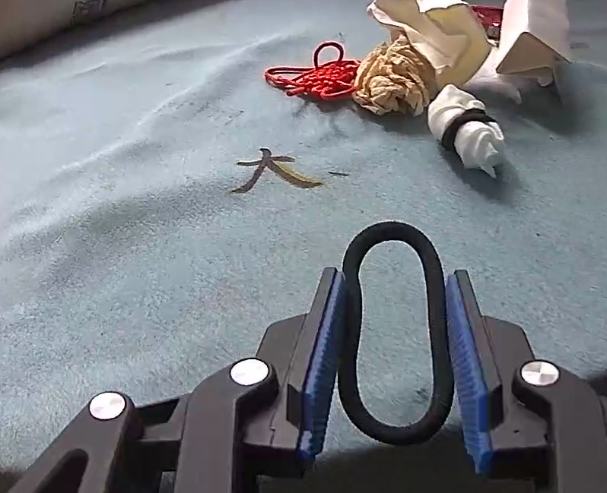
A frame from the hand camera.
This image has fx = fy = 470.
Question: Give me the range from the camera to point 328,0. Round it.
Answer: 0.41 m

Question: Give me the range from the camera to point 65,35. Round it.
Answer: 0.43 m

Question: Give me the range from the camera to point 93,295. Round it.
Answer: 0.20 m

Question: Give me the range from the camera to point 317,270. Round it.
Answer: 0.19 m

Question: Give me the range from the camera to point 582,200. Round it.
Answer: 0.20 m

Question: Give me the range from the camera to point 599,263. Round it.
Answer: 0.17 m

